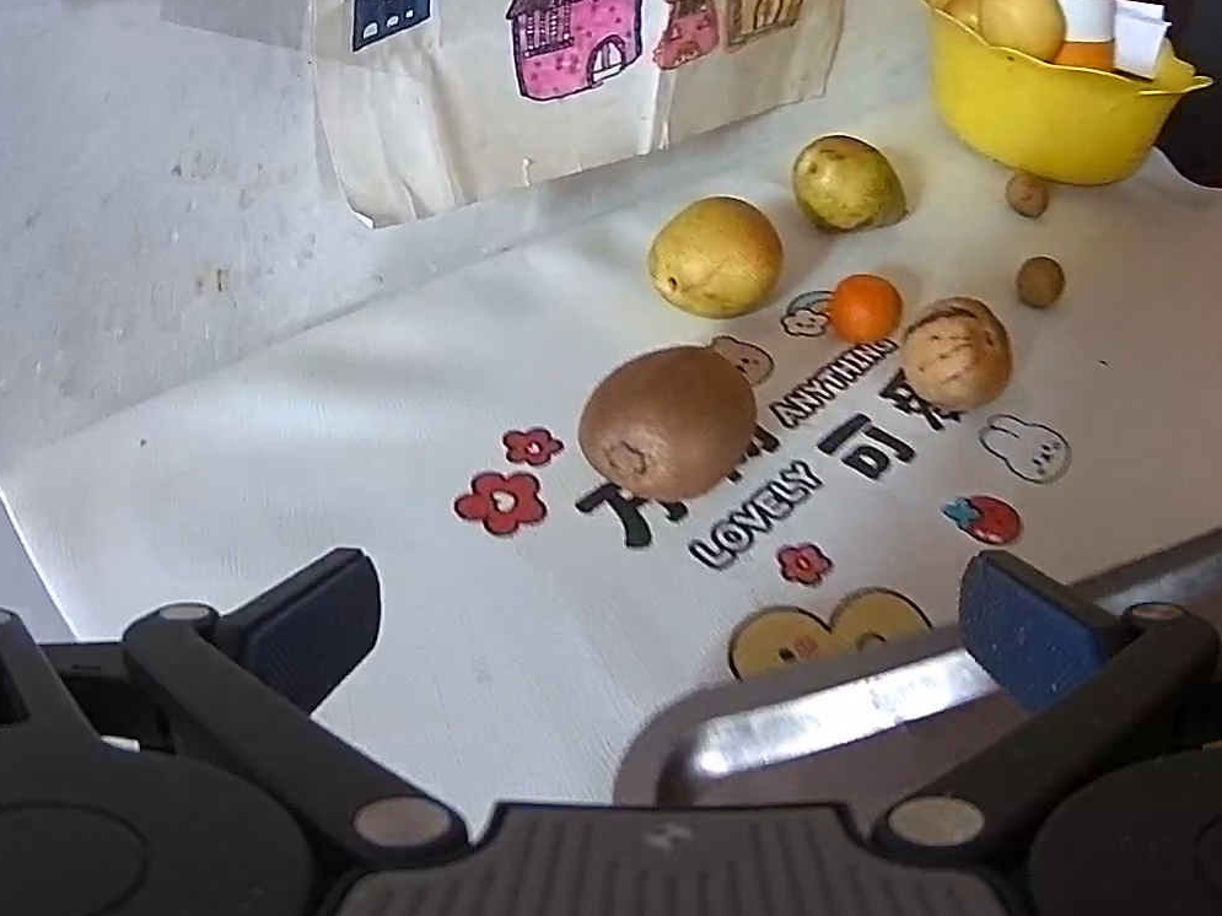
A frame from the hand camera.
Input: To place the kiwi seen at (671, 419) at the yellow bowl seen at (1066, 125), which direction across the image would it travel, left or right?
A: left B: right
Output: B: right
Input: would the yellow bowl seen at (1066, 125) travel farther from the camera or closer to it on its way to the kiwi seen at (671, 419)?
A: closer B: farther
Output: A: closer
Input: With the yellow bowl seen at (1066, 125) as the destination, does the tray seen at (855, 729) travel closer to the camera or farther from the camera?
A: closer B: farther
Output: B: farther
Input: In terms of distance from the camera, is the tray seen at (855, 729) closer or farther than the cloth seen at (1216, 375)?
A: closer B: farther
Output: A: closer
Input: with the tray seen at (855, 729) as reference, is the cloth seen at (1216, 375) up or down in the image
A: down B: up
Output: B: up
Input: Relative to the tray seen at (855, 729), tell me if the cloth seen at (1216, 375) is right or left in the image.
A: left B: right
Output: B: right
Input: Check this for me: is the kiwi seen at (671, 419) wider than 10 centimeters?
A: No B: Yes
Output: A: No
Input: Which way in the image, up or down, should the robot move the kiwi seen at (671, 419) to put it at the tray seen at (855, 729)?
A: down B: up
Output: A: down
